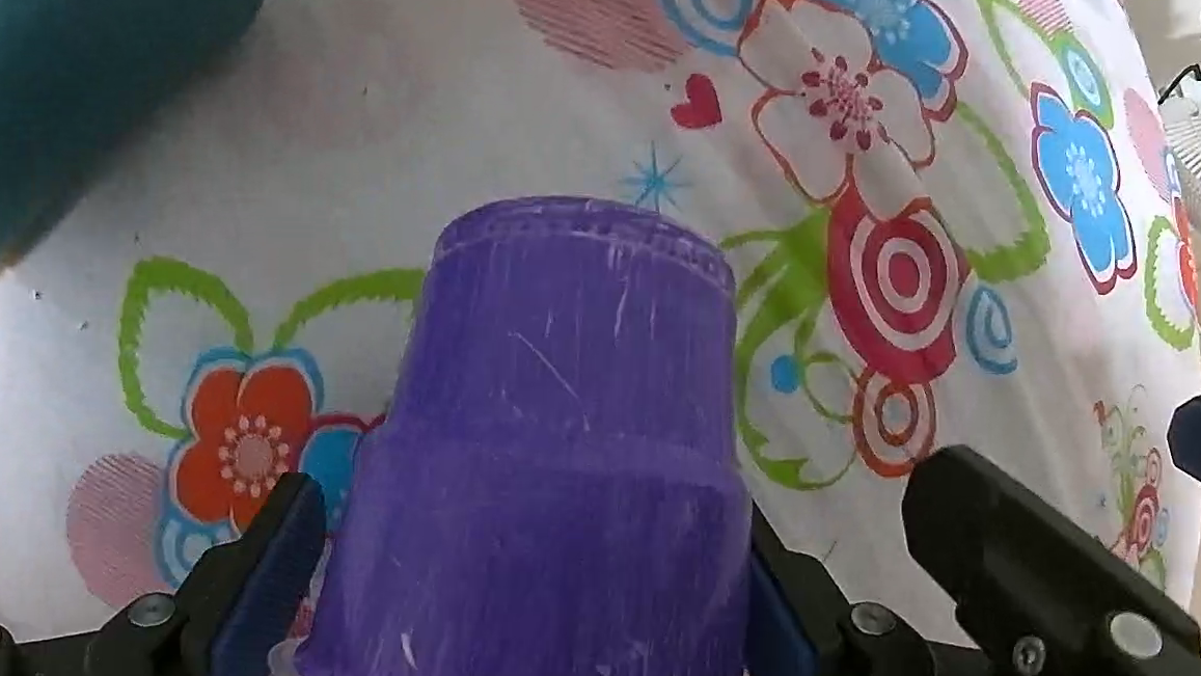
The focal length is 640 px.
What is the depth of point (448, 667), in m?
0.062
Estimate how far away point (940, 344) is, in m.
0.147
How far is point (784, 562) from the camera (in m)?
0.083
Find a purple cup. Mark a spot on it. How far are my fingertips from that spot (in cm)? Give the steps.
Where the fingertips would meet: at (504, 482), depth ≈ 13.1 cm
Purple cup: at (538, 573), depth ≈ 6.6 cm
Ahead = object depth - fingertip depth = 6.6 - 13.1 = -6.5 cm
Right of the fingertips ≈ 0.4 cm
Down from the fingertips ≈ -0.6 cm
Straight-line distance = √(ahead² + right² + down²) = √((-6.5)² + 0.4² + (-0.6)²) = 6.5 cm
